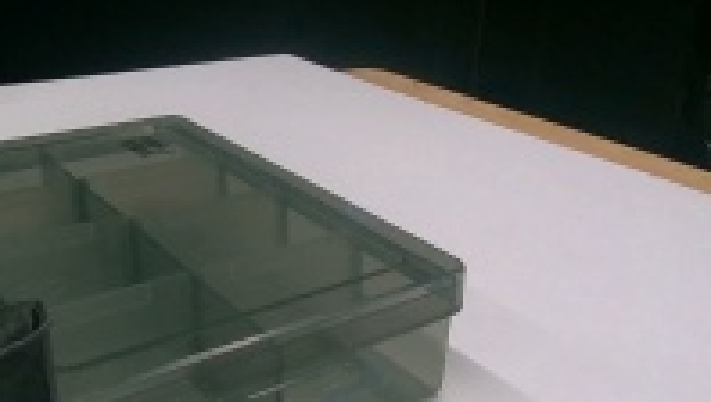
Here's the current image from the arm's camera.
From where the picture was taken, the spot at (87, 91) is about 22.9 inches away.
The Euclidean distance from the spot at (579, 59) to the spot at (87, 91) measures 53.0 inches.
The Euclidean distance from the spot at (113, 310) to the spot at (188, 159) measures 4.8 inches.
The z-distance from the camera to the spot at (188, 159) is 12.9 inches.
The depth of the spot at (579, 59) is 67.8 inches.
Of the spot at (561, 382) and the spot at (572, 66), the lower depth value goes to the spot at (561, 382).
